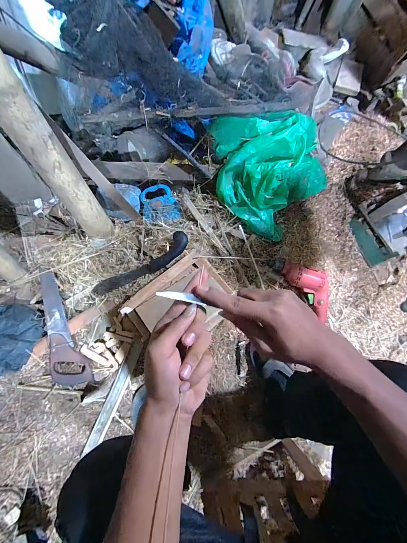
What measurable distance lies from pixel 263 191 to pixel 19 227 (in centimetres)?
81.4

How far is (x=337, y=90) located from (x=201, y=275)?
3.916 feet

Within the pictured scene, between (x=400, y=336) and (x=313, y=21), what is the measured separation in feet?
4.211

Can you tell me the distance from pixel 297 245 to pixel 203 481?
761mm

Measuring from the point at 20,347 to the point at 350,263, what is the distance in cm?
103.8

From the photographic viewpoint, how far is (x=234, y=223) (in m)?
0.805

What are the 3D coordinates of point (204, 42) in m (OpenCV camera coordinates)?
(0.004, -0.715, 0.771)

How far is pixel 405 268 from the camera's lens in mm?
838

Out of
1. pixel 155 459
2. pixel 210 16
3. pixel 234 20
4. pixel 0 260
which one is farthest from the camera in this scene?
pixel 234 20

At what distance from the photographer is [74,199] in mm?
642

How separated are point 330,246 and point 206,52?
744 mm

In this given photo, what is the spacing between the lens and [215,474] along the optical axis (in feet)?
2.240

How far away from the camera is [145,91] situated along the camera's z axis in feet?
2.273

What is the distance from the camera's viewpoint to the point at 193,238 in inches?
30.83

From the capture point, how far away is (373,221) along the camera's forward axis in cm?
70.7

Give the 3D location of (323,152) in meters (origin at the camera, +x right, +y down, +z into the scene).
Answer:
(0.413, -0.410, 0.849)

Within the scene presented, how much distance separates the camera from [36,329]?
0.721 m

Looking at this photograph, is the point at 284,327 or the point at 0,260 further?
the point at 0,260

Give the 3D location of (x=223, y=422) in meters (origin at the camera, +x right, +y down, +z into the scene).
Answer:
(0.059, 0.443, 0.722)

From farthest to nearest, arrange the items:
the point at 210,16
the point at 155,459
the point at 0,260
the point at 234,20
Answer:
the point at 234,20, the point at 210,16, the point at 0,260, the point at 155,459

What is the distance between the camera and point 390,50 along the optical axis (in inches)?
37.22

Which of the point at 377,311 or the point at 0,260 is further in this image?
the point at 377,311

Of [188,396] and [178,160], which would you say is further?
[178,160]
